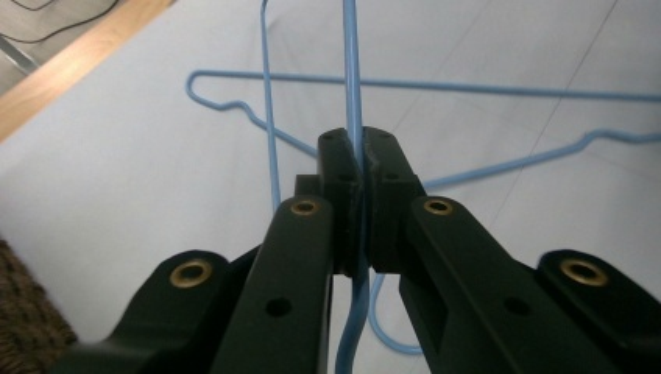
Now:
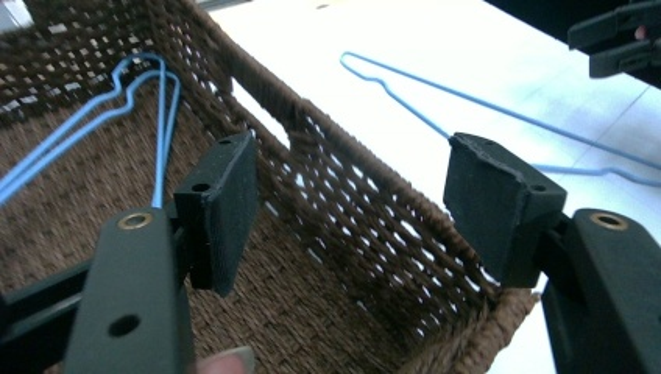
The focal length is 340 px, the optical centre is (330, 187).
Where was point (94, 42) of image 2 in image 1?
out of view
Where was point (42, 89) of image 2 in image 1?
out of view
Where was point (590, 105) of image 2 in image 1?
[553, 23]
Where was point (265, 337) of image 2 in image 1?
out of view
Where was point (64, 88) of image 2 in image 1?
out of view
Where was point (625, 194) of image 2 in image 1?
[622, 171]
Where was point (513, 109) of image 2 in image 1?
[437, 78]
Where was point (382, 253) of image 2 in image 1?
out of view
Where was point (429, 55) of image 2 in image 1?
[310, 30]
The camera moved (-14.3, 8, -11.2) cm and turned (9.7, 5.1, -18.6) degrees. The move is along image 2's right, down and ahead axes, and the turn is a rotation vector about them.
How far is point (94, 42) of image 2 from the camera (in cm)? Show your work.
In image 1: out of view, so can't triangulate
Depth ≈ 31.0 cm
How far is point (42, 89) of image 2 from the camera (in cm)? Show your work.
In image 1: out of view, so can't triangulate
Depth ≈ 30.5 cm
